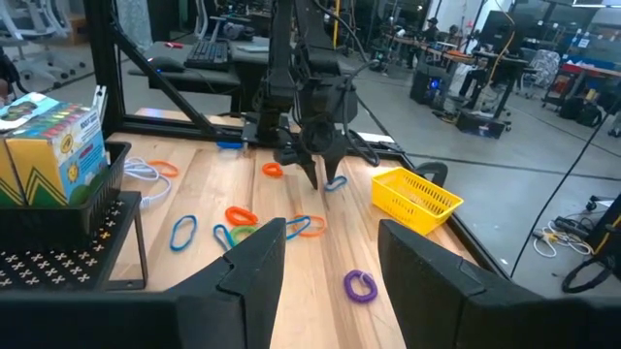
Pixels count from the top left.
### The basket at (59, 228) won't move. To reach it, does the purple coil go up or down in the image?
Up.

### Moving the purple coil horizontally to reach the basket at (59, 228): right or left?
Left.

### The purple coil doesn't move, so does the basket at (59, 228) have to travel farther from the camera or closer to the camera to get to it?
Farther.

